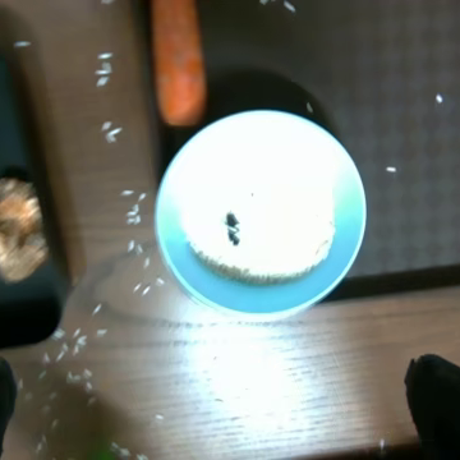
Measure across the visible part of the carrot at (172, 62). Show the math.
Actual size ≈ 2.7 cm
Edge pixels: (155, 64), (202, 60)
Size in pixels = √((202 − 155)² + (64 − 60)²) = 47 px
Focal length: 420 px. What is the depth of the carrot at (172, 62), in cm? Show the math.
Distance from the camera = focal length × actual size ÷ size in pixels = 420 × 2.7 ÷ 47 = 24.1 cm
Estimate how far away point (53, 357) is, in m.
0.302
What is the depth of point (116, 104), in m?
0.269
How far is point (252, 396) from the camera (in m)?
0.313
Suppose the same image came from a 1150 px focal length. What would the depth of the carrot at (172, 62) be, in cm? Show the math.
Distance from the camera = focal length × actual size ÷ size in pixels = 1150 × 2.7 ÷ 47 = 66.1 cm
